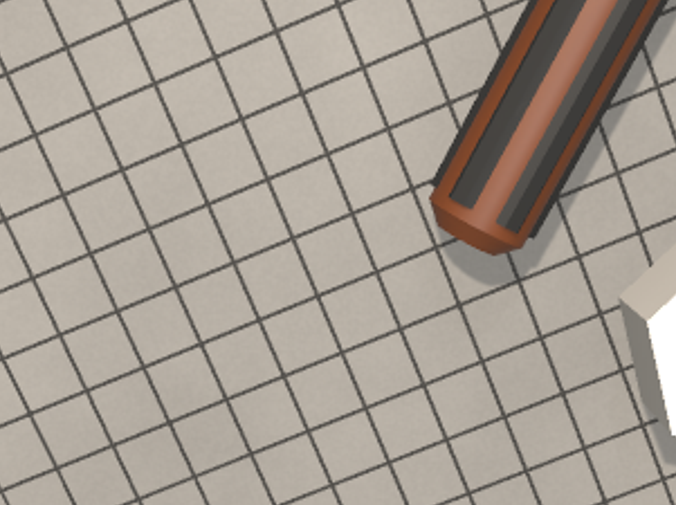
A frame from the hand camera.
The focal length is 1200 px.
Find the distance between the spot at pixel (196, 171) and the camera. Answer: 19 centimetres
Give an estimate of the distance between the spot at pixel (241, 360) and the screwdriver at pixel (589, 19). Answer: 8 centimetres
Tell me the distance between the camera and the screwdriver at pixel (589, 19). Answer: 17 centimetres
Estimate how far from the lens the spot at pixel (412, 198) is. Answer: 19 centimetres
